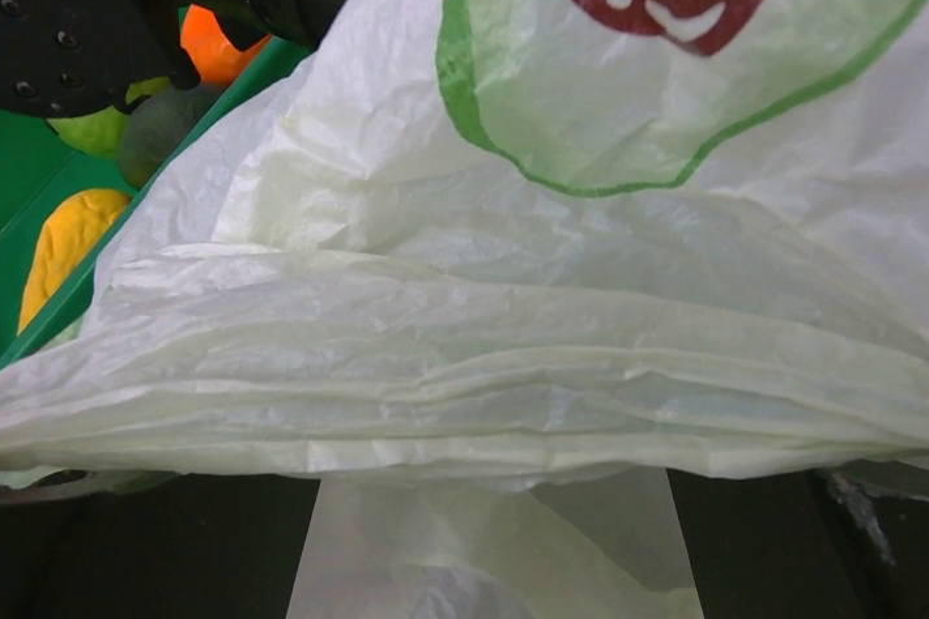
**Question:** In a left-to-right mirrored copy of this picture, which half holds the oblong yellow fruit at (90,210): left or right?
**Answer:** right

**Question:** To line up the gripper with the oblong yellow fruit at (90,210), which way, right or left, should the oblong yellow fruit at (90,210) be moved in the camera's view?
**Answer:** right

